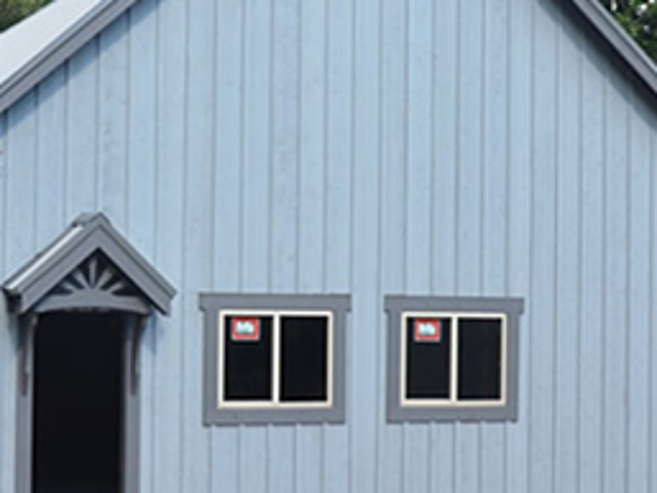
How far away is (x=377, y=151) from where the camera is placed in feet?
43.6

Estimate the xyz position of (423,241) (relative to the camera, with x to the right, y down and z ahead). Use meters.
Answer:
(0.83, -0.04, 13.43)

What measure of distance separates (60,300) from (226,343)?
1.61 metres

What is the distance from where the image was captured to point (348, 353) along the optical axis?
1309 cm

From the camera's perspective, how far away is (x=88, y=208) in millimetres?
12212

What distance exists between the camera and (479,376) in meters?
13.6

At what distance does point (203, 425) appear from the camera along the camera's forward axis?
12.6m

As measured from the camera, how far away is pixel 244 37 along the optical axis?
505 inches

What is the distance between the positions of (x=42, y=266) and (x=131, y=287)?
0.78m

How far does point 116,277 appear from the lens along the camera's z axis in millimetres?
12013

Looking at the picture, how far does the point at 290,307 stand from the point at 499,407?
7.13ft

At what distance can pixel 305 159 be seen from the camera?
42.8 ft

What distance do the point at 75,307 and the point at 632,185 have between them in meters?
5.45

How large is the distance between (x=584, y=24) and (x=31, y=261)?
558 centimetres

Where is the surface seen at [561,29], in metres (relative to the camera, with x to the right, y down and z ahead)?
(2.12, -1.99, 14.01)

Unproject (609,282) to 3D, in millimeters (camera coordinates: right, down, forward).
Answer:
(2576, 330, 14074)

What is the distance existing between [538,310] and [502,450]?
4.29 ft

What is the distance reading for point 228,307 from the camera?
12.7 metres
